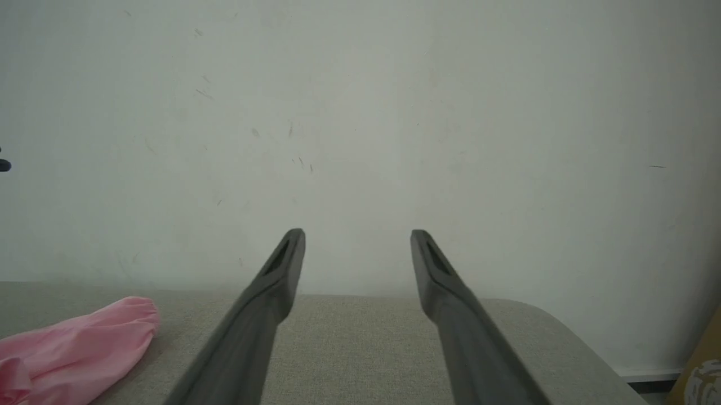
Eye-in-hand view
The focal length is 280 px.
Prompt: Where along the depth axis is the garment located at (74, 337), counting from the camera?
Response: About 25.5 centimeters

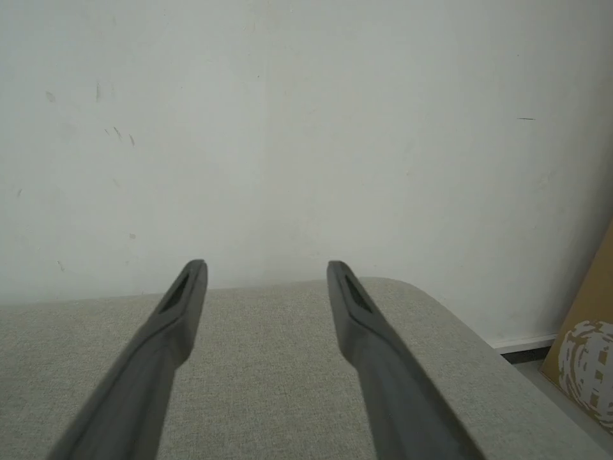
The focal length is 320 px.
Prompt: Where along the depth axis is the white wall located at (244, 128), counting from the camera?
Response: About 47.5 centimeters

